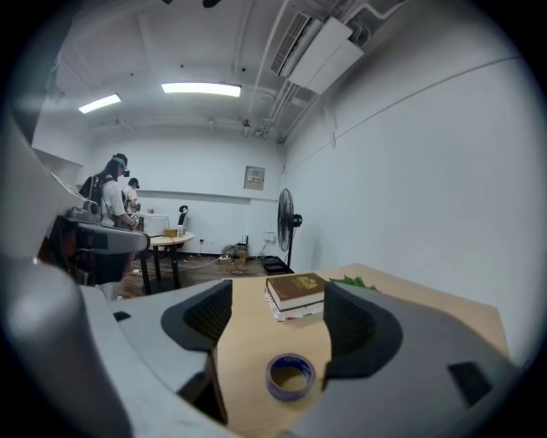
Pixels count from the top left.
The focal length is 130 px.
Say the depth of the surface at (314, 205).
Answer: The depth is 1.785 m.
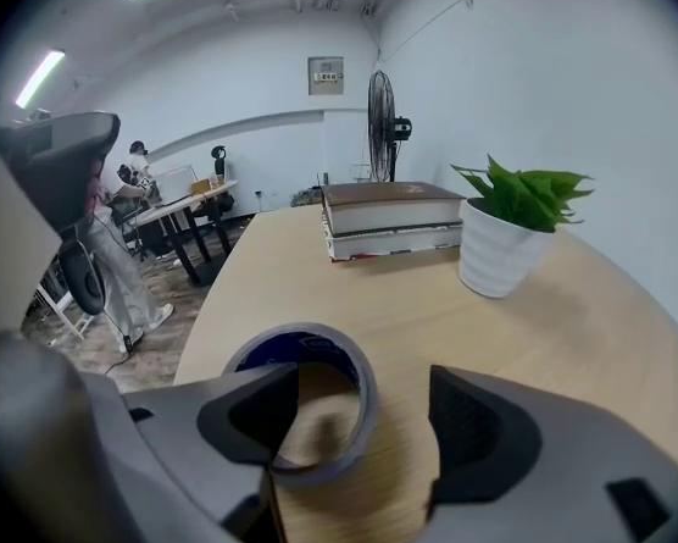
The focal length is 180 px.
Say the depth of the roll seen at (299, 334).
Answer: The depth is 0.123 m.
